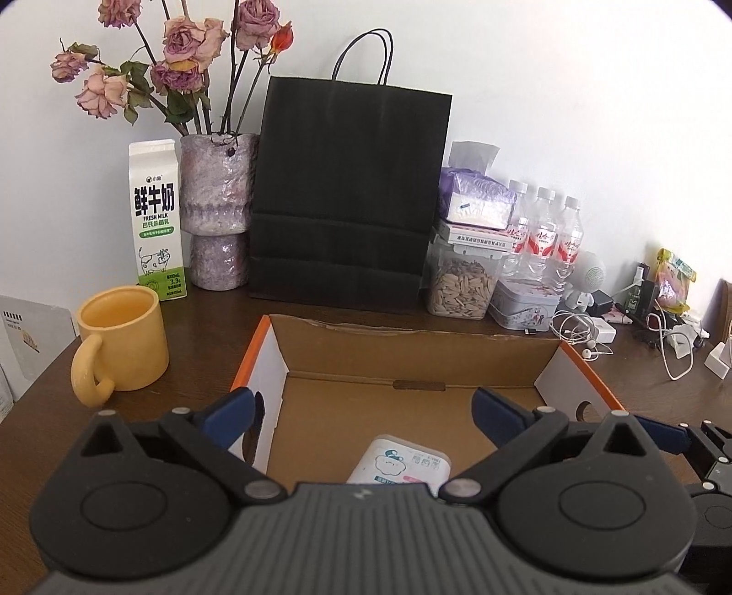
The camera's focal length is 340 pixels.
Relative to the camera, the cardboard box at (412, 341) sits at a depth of 13in.
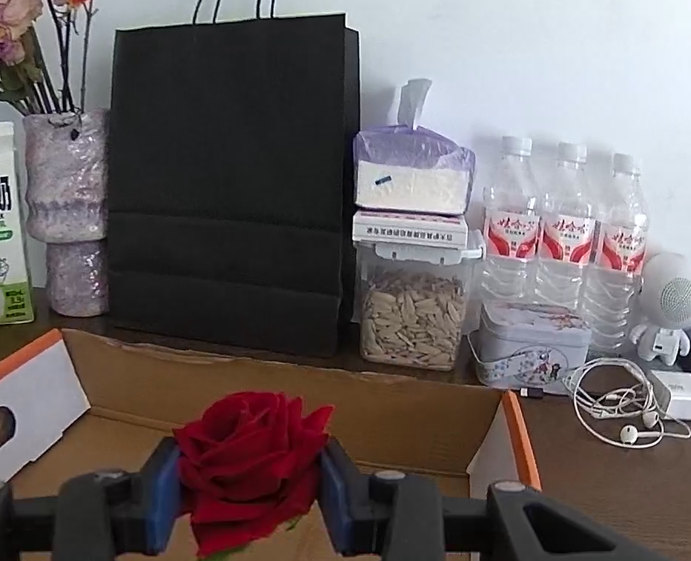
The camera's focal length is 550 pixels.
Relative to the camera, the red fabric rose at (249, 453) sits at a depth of 5in.
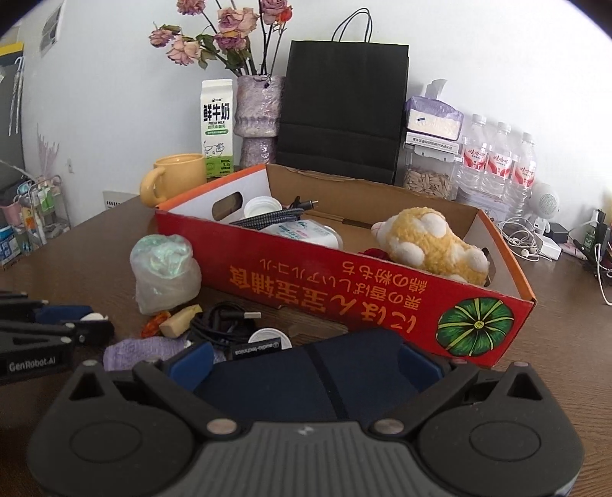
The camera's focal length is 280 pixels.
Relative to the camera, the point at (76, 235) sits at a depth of 13in.
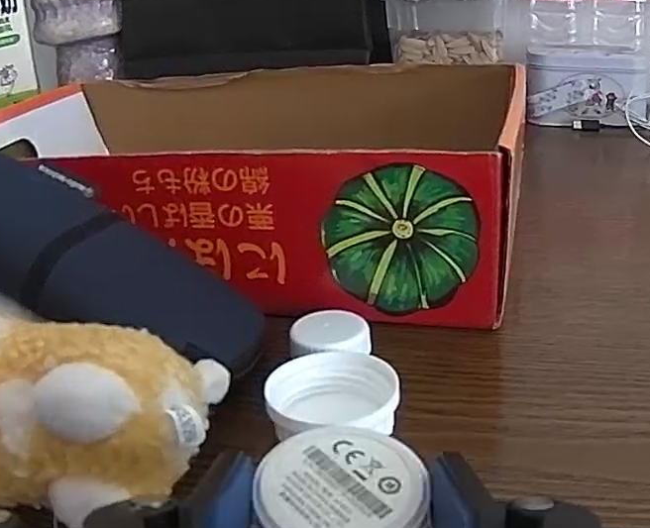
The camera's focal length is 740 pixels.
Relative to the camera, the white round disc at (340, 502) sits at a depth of 5in.
